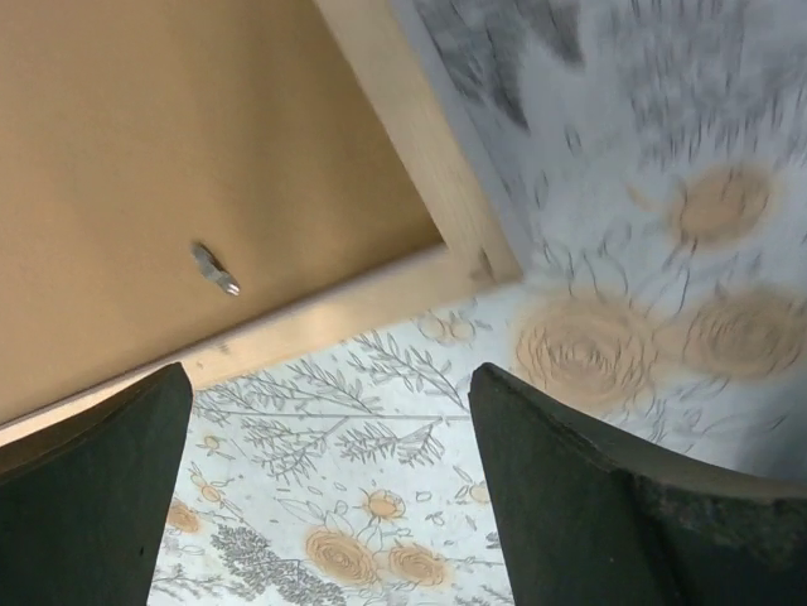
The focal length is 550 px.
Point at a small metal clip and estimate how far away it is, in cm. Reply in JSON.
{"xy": [213, 272], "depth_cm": 20.8}
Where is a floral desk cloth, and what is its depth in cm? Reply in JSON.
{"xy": [662, 112], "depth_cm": 13.1}
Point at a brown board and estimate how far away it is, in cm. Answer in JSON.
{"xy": [38, 139], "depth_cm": 21.2}
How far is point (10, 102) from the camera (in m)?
0.209
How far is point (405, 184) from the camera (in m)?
0.161
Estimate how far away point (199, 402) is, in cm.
26.0
